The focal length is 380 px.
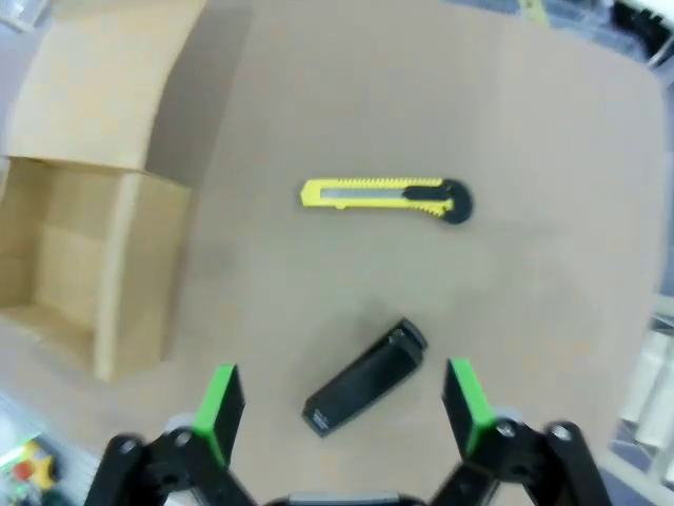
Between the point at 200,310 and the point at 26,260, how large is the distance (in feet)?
0.885

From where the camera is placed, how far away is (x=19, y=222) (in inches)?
13.84

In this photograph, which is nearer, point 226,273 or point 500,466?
point 500,466

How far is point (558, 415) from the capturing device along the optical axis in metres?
0.301

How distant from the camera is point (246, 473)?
0.347 m

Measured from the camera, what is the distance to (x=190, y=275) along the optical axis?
13.93 inches

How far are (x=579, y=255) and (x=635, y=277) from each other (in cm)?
7.2

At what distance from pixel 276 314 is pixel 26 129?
34.5 centimetres

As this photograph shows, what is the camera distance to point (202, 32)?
1.171ft

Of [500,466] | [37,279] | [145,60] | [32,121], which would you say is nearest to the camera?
[500,466]

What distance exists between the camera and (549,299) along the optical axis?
30.3 cm

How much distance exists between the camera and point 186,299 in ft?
1.164

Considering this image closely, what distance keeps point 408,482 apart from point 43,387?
0.481 meters

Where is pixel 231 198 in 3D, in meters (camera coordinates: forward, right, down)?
(0.347, -0.100, -0.059)

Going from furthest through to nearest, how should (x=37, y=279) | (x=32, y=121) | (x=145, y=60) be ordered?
1. (x=37, y=279)
2. (x=32, y=121)
3. (x=145, y=60)

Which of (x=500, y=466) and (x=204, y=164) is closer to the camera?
(x=500, y=466)

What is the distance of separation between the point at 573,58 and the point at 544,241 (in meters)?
0.196

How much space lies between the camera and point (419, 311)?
1.054 feet

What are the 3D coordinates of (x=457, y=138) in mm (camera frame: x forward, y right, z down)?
(315, 107, -109)

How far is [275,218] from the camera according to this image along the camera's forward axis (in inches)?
13.41

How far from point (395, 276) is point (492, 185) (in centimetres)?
11.8

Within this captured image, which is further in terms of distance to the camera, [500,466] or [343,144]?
[343,144]

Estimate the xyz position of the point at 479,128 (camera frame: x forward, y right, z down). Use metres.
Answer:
(0.312, 0.128, -0.119)
